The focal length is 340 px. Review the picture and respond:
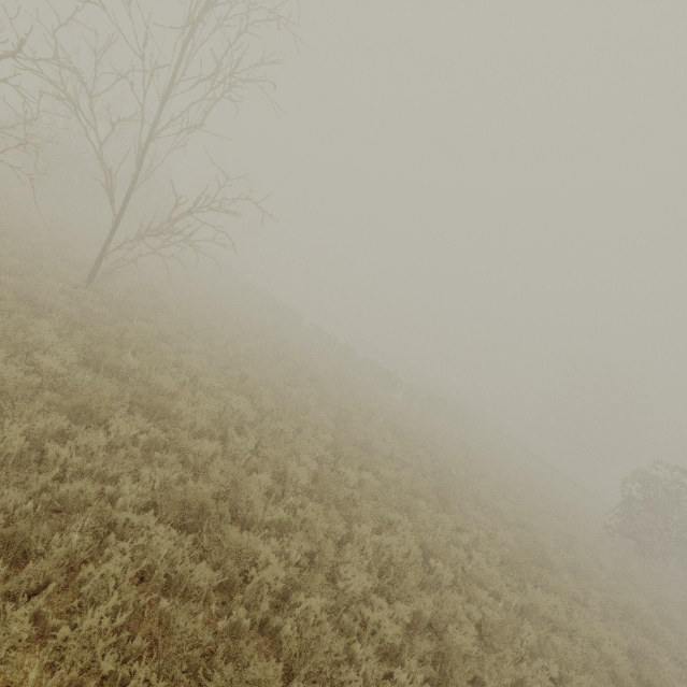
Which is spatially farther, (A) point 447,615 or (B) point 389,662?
(A) point 447,615

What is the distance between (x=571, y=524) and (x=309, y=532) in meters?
19.1

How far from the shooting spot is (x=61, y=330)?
26.4ft

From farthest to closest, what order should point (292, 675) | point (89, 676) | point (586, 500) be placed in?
1. point (586, 500)
2. point (292, 675)
3. point (89, 676)

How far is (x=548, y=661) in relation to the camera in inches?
259

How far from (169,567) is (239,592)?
950 mm

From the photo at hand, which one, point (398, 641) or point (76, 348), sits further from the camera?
point (76, 348)

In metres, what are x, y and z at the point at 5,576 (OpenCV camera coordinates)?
(-3.45, 2.39, 3.52)

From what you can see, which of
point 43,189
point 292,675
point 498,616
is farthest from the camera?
point 43,189

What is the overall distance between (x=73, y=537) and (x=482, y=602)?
24.2ft

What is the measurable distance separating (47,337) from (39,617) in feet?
18.1

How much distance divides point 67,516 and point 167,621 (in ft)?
6.19

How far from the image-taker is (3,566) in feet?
11.8

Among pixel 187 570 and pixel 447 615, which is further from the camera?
pixel 447 615

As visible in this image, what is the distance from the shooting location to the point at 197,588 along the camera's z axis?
437 cm

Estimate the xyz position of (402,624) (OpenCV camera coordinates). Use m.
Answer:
(0.97, 4.63, 5.68)

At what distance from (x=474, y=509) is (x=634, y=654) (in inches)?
201

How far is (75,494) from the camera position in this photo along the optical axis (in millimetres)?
4344

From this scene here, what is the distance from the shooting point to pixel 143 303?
12.5m

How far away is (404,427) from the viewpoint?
703 inches

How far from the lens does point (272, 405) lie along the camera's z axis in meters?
10.3

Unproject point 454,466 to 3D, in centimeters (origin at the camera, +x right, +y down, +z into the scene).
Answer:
(480, 534, 1494)
